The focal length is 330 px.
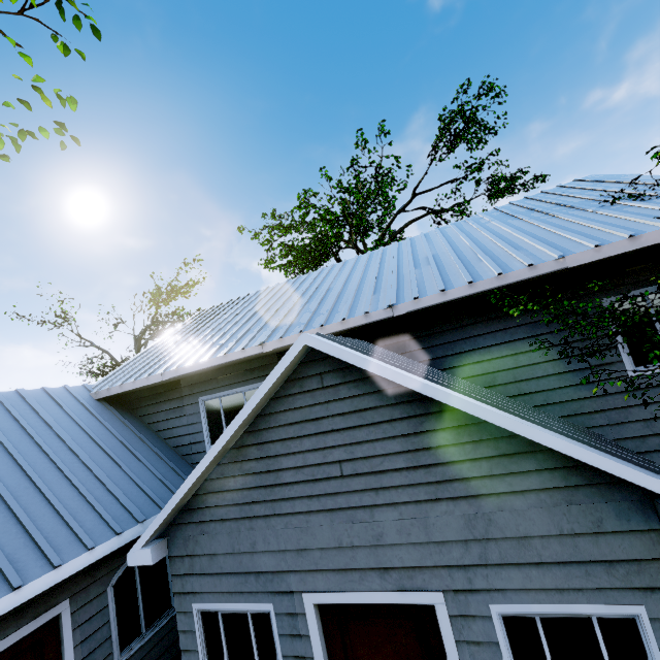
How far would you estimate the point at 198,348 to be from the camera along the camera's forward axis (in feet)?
29.8

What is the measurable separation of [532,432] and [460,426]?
2.36 ft

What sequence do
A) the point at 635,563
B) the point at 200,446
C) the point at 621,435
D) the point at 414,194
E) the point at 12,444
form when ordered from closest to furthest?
the point at 635,563, the point at 621,435, the point at 12,444, the point at 200,446, the point at 414,194

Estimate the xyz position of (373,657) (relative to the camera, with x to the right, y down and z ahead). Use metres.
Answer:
(0.52, 3.91, 3.95)

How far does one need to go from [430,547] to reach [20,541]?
6.17 metres

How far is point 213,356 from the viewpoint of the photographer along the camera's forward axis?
7.95 m

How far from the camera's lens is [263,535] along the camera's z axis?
445 cm

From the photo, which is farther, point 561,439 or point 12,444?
point 12,444

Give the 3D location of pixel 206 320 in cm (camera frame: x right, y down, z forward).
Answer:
(-468, -37, 1254)

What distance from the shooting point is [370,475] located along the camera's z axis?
13.2 ft

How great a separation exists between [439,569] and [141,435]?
790cm

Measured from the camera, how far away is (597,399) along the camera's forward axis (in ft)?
18.8

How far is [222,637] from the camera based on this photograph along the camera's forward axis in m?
4.57

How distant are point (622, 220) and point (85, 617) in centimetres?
1173

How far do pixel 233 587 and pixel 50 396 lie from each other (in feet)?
23.6

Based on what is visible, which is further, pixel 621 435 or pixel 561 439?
pixel 621 435

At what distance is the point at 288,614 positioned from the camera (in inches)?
167

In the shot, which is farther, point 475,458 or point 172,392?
point 172,392

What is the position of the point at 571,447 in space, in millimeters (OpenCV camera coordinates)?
(2279, 1103, 3109)

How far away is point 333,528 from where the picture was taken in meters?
4.12

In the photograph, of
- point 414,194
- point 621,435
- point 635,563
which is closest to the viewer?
point 635,563

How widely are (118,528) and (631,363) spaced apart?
953 cm

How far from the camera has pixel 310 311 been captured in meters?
8.05
